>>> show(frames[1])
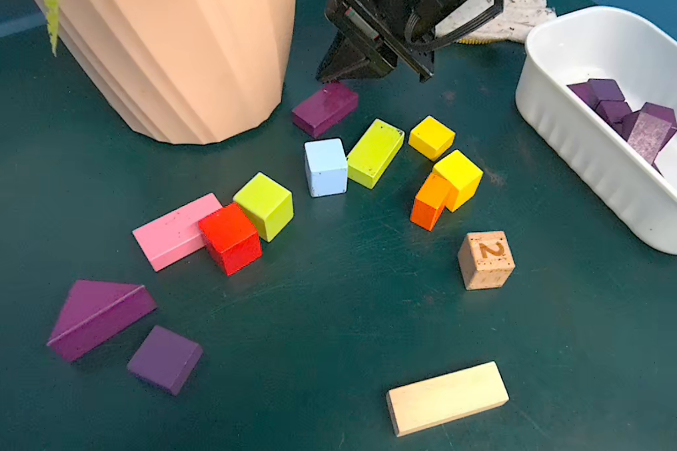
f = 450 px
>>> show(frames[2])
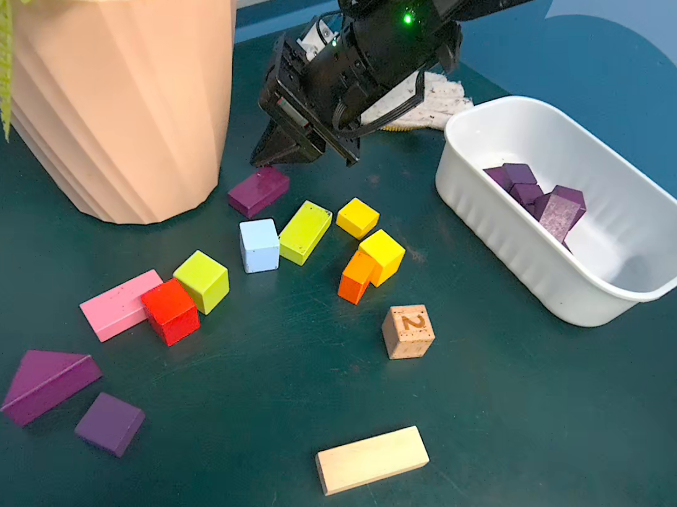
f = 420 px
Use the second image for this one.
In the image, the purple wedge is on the left.
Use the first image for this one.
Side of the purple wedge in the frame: left.
